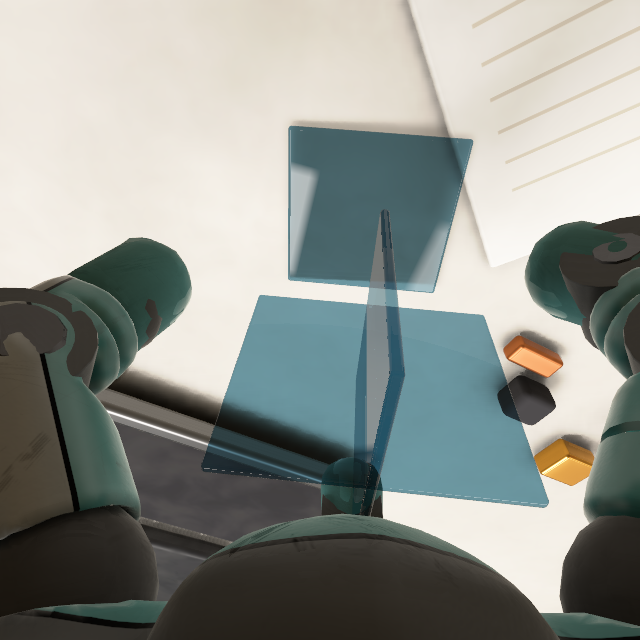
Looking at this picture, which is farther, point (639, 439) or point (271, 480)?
point (271, 480)

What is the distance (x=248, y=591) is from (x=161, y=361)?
0.963 feet

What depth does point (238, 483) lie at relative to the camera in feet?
1.132

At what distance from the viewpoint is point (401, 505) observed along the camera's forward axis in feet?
1.327

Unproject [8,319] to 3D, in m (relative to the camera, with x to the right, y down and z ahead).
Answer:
(-0.050, 0.000, 0.069)

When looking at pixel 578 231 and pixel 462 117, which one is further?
pixel 462 117

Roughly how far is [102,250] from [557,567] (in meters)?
0.542

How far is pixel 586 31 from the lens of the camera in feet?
0.562

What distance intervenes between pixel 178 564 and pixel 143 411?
10.05 inches

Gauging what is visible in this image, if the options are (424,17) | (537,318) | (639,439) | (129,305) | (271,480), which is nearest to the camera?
(639,439)

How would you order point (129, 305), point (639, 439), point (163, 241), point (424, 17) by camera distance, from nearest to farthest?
point (639, 439) → point (129, 305) → point (424, 17) → point (163, 241)

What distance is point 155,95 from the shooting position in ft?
0.648

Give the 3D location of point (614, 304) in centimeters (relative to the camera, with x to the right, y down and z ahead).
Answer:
(5.3, -0.3, 7.7)

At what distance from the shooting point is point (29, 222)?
0.240 m

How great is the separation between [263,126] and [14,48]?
0.368 feet

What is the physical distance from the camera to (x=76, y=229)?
0.242 m

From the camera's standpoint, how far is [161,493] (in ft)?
1.182

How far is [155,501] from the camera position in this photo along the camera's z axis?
369mm

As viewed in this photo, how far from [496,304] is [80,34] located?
0.823 ft

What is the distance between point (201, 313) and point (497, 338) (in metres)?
0.191

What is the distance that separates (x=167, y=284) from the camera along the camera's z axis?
0.098 m

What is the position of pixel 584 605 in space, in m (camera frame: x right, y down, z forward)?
(0.031, 0.034, 0.051)

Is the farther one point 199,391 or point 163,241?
point 199,391
